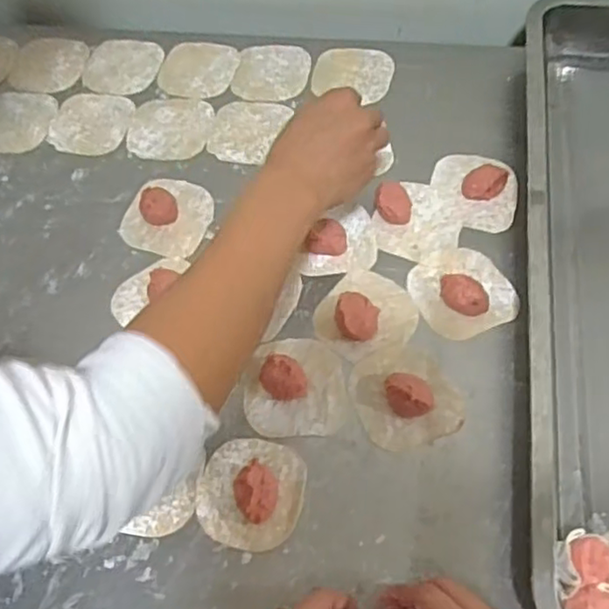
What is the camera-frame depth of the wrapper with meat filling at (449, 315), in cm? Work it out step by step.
Edge pixels: (437, 251), (483, 332)
Real size across the line of sight ≈ 7.8 cm
Apparent size = √((483 - 437)² + (332 - 251)²) = 93 px
Focal length ≈ 650 px
Depth = focal length × real size / apparent size = 650 × 7.8 / 93 = 54.5 cm
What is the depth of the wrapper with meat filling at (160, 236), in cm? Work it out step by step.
Edge pixels: (122, 218), (213, 218)
Real size across the line of sight ≈ 8.4 cm
Apparent size = 213 - 122 = 91 px
Depth = focal length × real size / apparent size = 650 × 8.4 / 91 = 60.0 cm
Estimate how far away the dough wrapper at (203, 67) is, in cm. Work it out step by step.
Edge pixels: (159, 70), (235, 70)
Real size across the line of sight ≈ 8.0 cm
Apparent size = 235 - 159 = 76 px
Depth = focal length × real size / apparent size = 650 × 8.0 / 76 = 68.4 cm
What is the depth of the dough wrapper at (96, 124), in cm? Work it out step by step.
Edge pixels: (49, 124), (129, 124)
Real size across the line of sight ≈ 8.0 cm
Apparent size = 129 - 49 = 80 px
Depth = focal length × real size / apparent size = 650 × 8.0 / 80 = 65.0 cm
